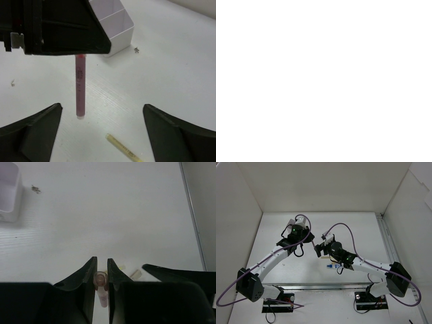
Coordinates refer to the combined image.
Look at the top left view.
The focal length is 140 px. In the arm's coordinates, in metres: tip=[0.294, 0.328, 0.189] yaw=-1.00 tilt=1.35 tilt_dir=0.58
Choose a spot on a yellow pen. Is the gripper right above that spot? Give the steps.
Yellow pen: pixel (128, 152)
Where the gripper would land: (105, 136)
Error right in the picture ≈ 0.045 m
Error up in the picture ≈ -0.034 m
Picture right, in the arm's axes = (cos(yaw), sin(yaw)) = (cos(-1.00), sin(-1.00)) = (0.540, -0.841)
Picture up, in the arm's axes = (-sin(yaw), cos(yaw)) = (0.841, 0.540)
Move = error right × picture right + error up × picture up = 0.045 × (0.540, -0.841) + (-0.034) × (0.841, 0.540) = (-0.004, -0.056) m
Target = tip + move = (0.294, 0.328) + (-0.004, -0.056) = (0.290, 0.272) m
Distance to move = √((-0.004)² + (-0.056)²) = 0.056 m
Lined up (within 0.02 m)? 0.056 ≥ 0.02, so no
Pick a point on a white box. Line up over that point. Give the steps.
White box: pixel (114, 21)
Where the gripper would land: (105, 136)
Error right in the picture ≈ 0.026 m
Error up in the picture ≈ 0.273 m
Picture right, in the arm's axes = (cos(yaw), sin(yaw)) = (cos(-1.00), sin(-1.00)) = (0.540, -0.841)
Picture up, in the arm's axes = (-sin(yaw), cos(yaw)) = (0.841, 0.540)
Move = error right × picture right + error up × picture up = 0.026 × (0.540, -0.841) + 0.273 × (0.841, 0.540) = (0.244, 0.126) m
Target = tip + move = (0.294, 0.328) + (0.244, 0.126) = (0.538, 0.454) m
Distance to move = √(0.244² + 0.126²) = 0.275 m
Lined up already (within 0.02 m)? 0.275 ≥ 0.02, so no
